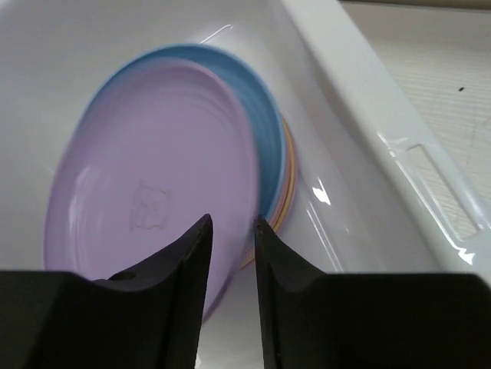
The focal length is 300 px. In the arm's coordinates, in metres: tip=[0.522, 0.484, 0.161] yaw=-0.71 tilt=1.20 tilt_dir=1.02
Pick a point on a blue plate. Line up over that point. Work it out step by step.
Blue plate: at (238, 74)
Spot straight below the gripper: (251, 230)
Error right in the image: about -0.017 m
Error up in the image: about 0.121 m
Image right, in the arm's axes = (cos(yaw), sin(yaw)) = (cos(-0.71), sin(-0.71)) = (0.758, -0.652)
Image up, in the arm's axes = (-sin(yaw), cos(yaw)) = (0.652, 0.758)
Move = error right * image right + error up * image up = -0.017 * (0.758, -0.652) + 0.121 * (0.652, 0.758) = (0.066, 0.103) m
Target = tip + move = (0.522, 0.484) + (0.066, 0.103) = (0.588, 0.587) m
Length of the move = sqrt(0.066^2 + 0.103^2) = 0.122 m
Lined up already (within 0.02 m)? 0.122 >= 0.02, so no
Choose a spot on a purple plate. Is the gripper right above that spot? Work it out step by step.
Purple plate: at (161, 153)
Spot straight below the gripper: (251, 230)
Error right in the image: about -0.072 m
Error up in the image: about 0.061 m
Image right, in the arm's axes = (cos(yaw), sin(yaw)) = (cos(-0.71), sin(-0.71)) = (0.758, -0.652)
Image up, in the arm's axes = (-sin(yaw), cos(yaw)) = (0.652, 0.758)
Move = error right * image right + error up * image up = -0.072 * (0.758, -0.652) + 0.061 * (0.652, 0.758) = (-0.015, 0.093) m
Target = tip + move = (0.522, 0.484) + (-0.015, 0.093) = (0.507, 0.577) m
Length of the move = sqrt((-0.015)^2 + 0.093^2) = 0.094 m
Lined up (within 0.02 m)? 0.094 >= 0.02, so no
